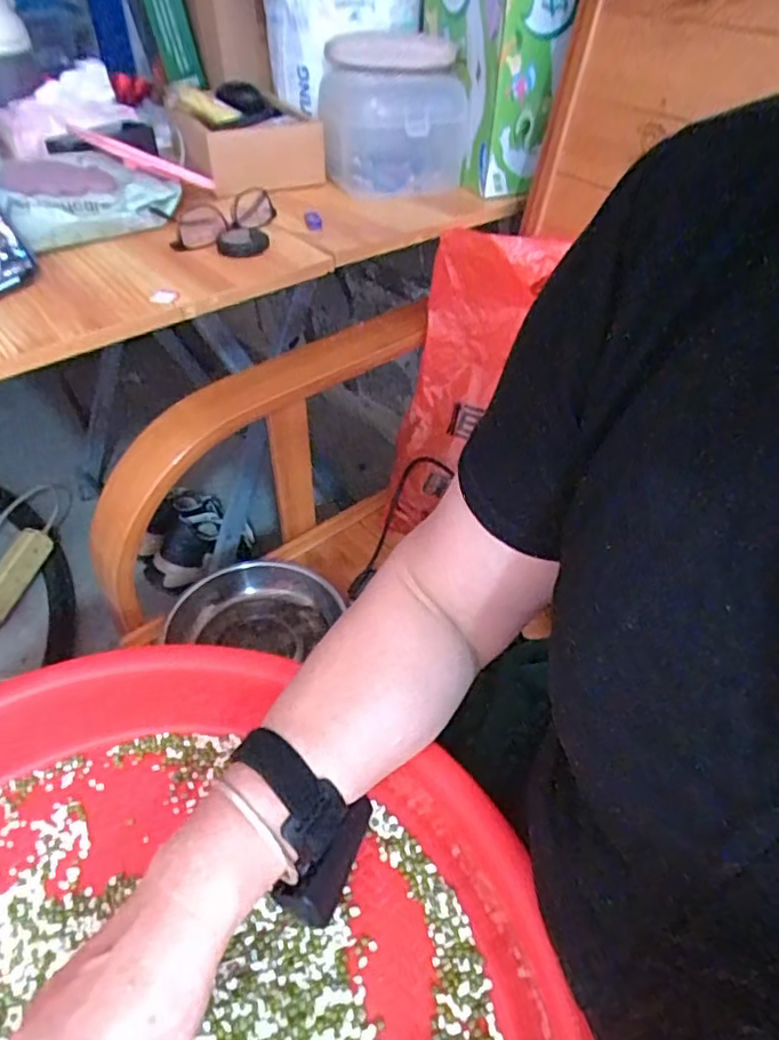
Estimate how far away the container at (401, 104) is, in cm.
80.4
